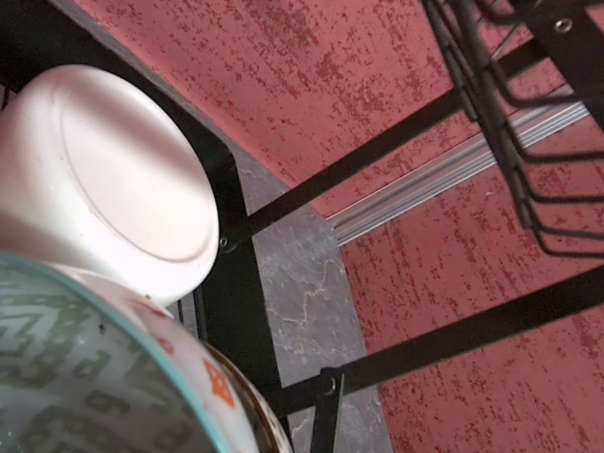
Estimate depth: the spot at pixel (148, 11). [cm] The spot at pixel (148, 11) sits about 37.8 cm away.
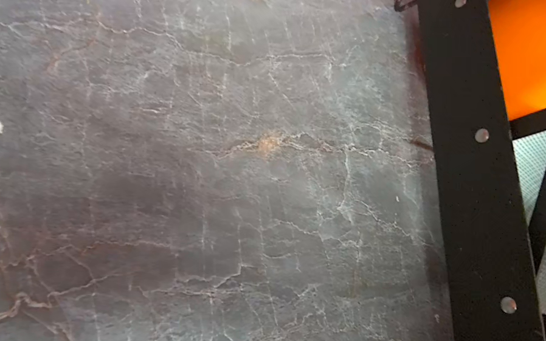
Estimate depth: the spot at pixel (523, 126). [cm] The spot at pixel (523, 126) sits about 26.1 cm away.
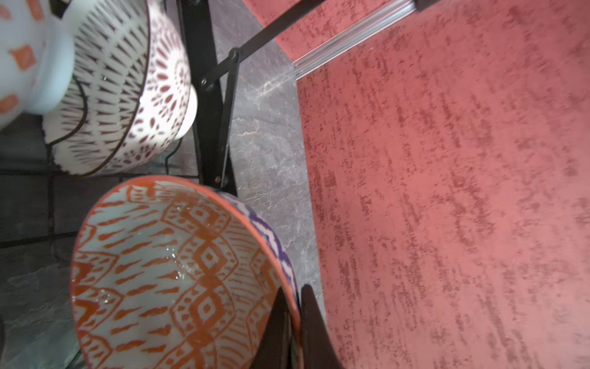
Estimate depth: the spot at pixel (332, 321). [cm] The spot at pixel (332, 321) sits about 47.4 cm away.
